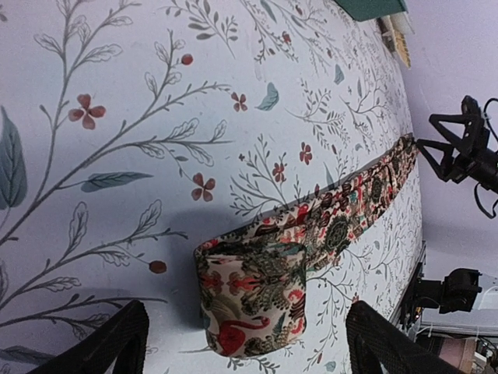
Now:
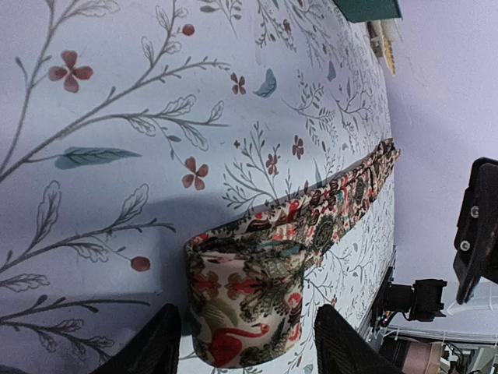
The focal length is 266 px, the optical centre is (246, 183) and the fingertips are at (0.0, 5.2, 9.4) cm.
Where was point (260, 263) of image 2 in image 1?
[256, 263]
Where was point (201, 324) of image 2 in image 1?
[210, 317]
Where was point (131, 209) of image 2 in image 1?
[147, 221]
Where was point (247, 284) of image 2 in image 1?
[246, 282]
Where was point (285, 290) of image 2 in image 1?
[284, 287]
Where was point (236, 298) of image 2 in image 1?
[237, 294]
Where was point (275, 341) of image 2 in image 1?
[277, 333]
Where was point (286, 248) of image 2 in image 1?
[287, 249]
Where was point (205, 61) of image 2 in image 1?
[205, 85]
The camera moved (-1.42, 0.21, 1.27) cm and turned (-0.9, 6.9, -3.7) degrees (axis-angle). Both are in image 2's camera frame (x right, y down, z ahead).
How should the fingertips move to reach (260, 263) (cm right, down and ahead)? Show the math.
Same point in image 1: (256, 263)
Lens distortion: small
Corrected for the turn = (256, 263) rotated by (0.9, -6.9, 3.7) degrees = (219, 258)
Disparity in x = 219 − 260 = -41 px
Pixels from centre = 219 − 246 = -27 px
Depth = (focal length × move right − pixels from centre × move ahead) ÷ disparity = (266 × (-1.42) − (-27) × 1.27) ÷ (-41) = (-377.72 − (-34.29)) ÷ (-41) = -343.43 ÷ (-41) = 8.4 cm
Right of the camera = (x − centre x) × depth ÷ focal length = (260 − 246) × 8.4 ÷ 266 = 0.4 cm
Down from the camera = (y − centre y) × depth ÷ focal length = (263 − 183) × 8.4 ÷ 266 = 2.5 cm
Offset = (right, down, depth) − fingertips = (0.4, 2.5, 8.4) − (0.0, 5.2, 9.4) = (0.4, -2.7, -1.0) cm
Would closing now pinch that exact spot? no
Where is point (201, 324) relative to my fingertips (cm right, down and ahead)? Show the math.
Same point in image 1: (210, 317)
Lens distortion: noticeable, but triangulation still works here
Corrected for the turn = (210, 317) rotated by (0.9, -6.9, 3.7) degrees = (168, 312)
Disparity in x = 168 − 201 = -33 px
Pixels from centre = 168 − 246 = -78 px
Depth = (focal length × move right − pixels from centre × move ahead) ÷ disparity = (266 × (-1.42) − (-78) × 1.27) ÷ (-33) = (-377.72 − (-99.06)) ÷ (-33) = -278.66 ÷ (-33) = 8.4 cm
Right of the camera ≈ -1.6 cm
Down from the camera ≈ 5.0 cm
Offset = (right, down, depth) − fingertips = (-1.6, 5.0, 8.4) − (0.0, 5.2, 9.4) = (-1.6, -0.2, -1.0) cm
Would closing now pinch that exact spot? yes
